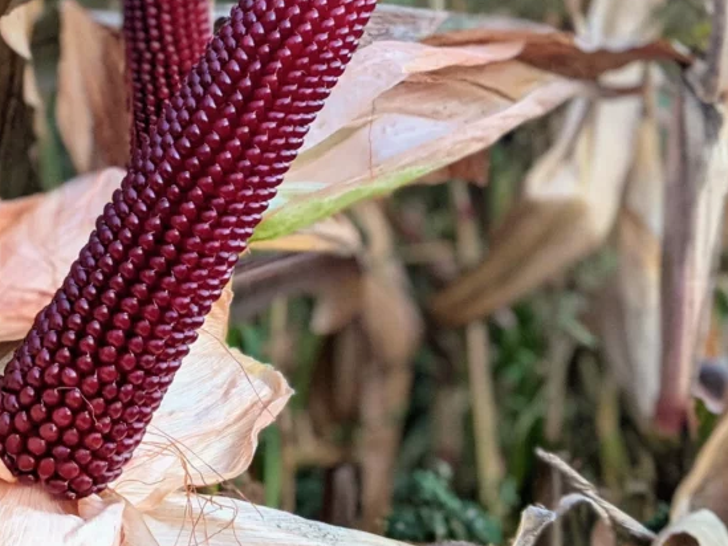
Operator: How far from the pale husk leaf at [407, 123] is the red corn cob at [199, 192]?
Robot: 12.7 centimeters
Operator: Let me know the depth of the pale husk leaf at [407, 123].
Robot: 50.4 centimeters
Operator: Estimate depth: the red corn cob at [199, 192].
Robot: 39.9 centimeters
